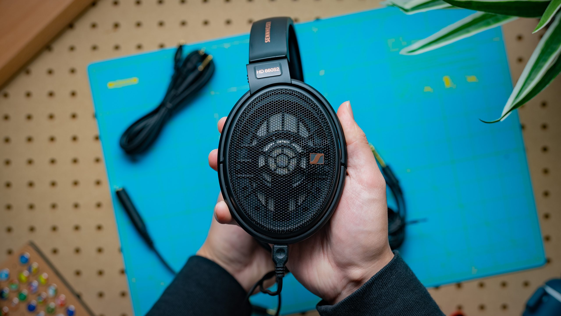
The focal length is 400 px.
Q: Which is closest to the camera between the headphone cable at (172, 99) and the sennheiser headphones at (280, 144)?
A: the sennheiser headphones
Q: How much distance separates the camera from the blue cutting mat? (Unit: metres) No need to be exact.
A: 0.54 m
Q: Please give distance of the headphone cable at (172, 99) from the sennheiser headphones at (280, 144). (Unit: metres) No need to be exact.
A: 0.27 m
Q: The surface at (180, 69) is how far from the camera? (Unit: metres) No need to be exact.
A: 0.53 m
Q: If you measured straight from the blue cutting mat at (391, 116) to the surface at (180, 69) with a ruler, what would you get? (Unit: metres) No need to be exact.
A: 0.29 m
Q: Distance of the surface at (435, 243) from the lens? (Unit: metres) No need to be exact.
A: 0.53 m
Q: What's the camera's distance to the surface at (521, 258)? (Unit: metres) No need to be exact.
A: 0.53 m
